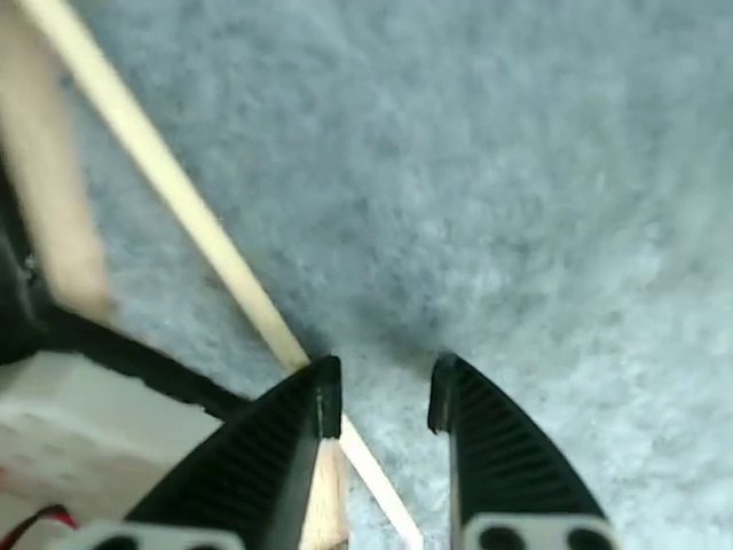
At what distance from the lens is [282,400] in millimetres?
107

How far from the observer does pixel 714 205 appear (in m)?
0.101

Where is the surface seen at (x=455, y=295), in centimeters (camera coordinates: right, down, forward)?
(1.8, 0.4, 11.9)

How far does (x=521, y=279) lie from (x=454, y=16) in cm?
5.6

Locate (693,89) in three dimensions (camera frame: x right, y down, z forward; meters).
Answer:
(0.055, -0.032, 0.090)

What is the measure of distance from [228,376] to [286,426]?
0.139 ft

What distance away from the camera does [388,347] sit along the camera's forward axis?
0.424 ft

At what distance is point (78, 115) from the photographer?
10.0 centimetres

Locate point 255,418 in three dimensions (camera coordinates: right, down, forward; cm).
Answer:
(-2.4, 2.8, 10.1)

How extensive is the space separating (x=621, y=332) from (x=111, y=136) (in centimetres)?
11.8

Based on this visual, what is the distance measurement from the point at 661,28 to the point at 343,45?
5.3 cm

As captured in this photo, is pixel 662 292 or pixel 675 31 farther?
pixel 662 292

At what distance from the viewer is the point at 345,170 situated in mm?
104

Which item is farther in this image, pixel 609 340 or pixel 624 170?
pixel 609 340

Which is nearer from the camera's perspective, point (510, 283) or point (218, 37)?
point (218, 37)

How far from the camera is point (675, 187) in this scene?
100 millimetres

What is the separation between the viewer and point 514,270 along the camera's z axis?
0.373ft

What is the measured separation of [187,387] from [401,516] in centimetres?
8.1

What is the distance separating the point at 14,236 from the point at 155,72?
0.163 feet

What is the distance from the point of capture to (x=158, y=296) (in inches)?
4.89

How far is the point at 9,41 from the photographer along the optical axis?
3.66 inches
